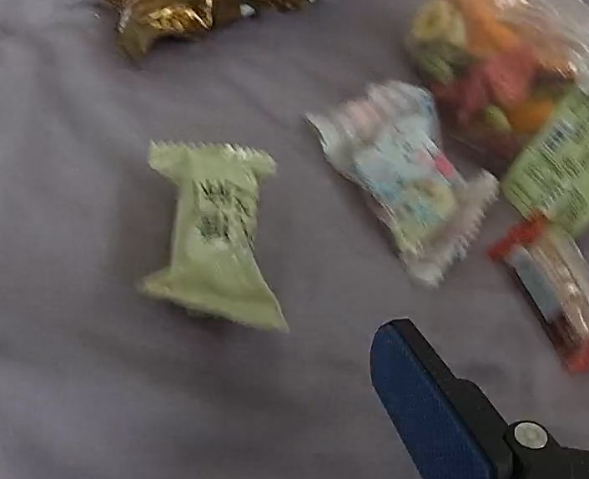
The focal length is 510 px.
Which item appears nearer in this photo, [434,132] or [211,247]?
[211,247]

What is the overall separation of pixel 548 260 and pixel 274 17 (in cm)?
14.9

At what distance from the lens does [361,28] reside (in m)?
0.219

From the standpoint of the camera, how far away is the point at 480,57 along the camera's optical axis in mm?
186

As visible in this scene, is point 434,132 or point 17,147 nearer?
point 17,147

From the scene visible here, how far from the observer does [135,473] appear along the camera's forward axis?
0.369 ft

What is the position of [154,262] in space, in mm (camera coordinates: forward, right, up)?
(140, -39, -7)

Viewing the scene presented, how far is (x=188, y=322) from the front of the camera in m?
0.135

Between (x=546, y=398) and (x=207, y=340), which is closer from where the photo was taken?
(x=207, y=340)

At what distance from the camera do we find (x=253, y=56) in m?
0.193

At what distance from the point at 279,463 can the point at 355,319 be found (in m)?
0.048

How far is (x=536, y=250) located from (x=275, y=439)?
0.371ft

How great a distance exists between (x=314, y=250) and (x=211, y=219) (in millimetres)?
41

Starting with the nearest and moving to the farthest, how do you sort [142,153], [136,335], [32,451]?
1. [32,451]
2. [136,335]
3. [142,153]

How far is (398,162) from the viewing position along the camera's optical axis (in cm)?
17.2

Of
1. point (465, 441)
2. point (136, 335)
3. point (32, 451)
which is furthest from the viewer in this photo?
point (136, 335)

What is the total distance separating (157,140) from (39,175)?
0.130 feet

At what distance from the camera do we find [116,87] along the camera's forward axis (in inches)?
6.49

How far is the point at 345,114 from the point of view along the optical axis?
0.187 metres

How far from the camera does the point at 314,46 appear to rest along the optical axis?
205mm

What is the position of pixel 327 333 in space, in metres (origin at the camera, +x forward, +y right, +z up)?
(0.146, 0.010, -0.027)

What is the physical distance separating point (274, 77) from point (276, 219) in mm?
63

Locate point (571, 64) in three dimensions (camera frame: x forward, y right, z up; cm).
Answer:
(16.5, 10.8, 5.8)
